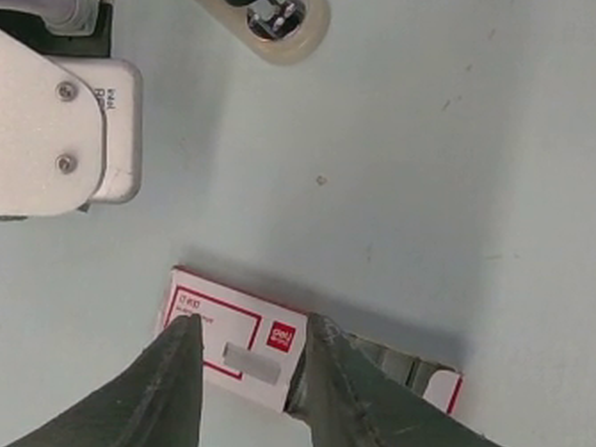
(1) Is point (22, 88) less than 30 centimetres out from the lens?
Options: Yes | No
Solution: Yes
